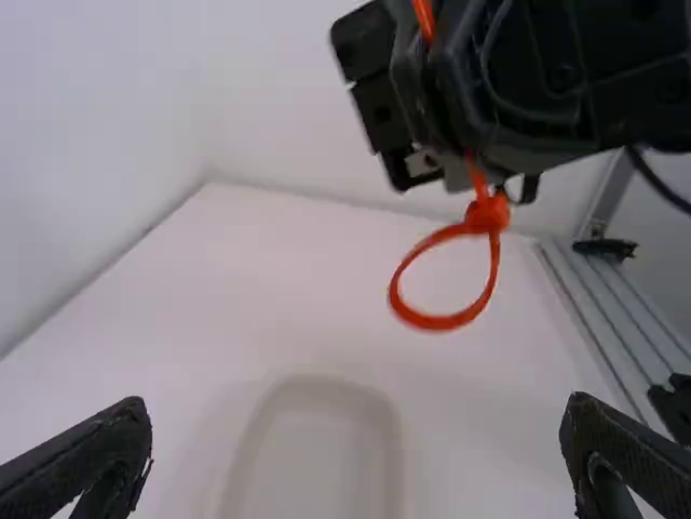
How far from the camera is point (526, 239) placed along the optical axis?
0.85m

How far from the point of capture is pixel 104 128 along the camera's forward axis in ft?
1.78

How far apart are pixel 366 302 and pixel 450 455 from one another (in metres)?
0.24

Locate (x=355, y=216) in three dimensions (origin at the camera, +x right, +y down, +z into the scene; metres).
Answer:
(0.002, -0.091, 0.827)

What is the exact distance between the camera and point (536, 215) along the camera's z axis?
2.756ft

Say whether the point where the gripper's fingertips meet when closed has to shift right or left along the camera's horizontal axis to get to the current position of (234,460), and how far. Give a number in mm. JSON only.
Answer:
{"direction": "left", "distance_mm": 104}

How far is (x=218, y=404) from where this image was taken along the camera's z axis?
409mm

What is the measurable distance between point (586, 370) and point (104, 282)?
628 millimetres

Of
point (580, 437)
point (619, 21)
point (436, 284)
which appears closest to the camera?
point (580, 437)

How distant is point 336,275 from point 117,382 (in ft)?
1.06

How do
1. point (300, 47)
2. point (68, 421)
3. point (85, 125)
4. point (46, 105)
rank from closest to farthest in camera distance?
point (68, 421), point (46, 105), point (85, 125), point (300, 47)

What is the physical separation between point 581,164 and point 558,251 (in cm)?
16.8

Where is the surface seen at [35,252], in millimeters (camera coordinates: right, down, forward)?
(-353, -12, 460)

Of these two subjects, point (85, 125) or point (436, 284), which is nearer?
point (85, 125)

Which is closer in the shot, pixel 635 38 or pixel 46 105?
pixel 635 38

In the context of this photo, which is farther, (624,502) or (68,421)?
(68,421)

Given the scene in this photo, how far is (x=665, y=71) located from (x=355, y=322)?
457mm

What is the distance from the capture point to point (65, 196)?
1.613 feet

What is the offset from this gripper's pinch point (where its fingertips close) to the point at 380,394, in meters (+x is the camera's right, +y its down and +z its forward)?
(0.024, 0.090, 0.307)

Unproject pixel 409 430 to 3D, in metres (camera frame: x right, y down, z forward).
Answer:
(0.054, 0.165, 0.416)

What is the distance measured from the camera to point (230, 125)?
833 millimetres

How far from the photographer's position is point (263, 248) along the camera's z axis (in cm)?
67.6

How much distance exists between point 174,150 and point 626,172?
2.627 ft

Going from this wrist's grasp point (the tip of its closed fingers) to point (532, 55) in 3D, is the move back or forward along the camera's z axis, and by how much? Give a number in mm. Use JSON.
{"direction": "forward", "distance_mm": 22}

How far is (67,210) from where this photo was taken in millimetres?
497

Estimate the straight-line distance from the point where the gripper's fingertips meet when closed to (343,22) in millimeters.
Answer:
130

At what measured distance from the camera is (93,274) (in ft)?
1.84
